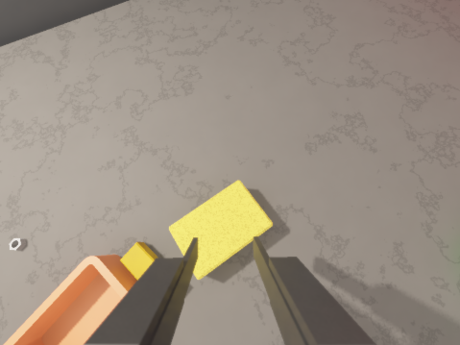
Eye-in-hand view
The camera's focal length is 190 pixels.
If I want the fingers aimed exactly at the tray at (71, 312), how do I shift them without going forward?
Left: 6.3 in and down: 3.6 in.
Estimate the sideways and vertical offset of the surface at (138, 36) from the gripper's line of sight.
Left: 6.0 in and up: 11.7 in.
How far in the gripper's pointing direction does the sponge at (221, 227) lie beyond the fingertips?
Roughly 2.0 in.
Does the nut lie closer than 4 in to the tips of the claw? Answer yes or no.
No.
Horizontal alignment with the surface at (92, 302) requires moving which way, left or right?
Left.
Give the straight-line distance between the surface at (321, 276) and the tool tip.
Roughly 5.1 in.
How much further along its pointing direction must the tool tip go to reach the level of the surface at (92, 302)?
Roughly 2.4 in.
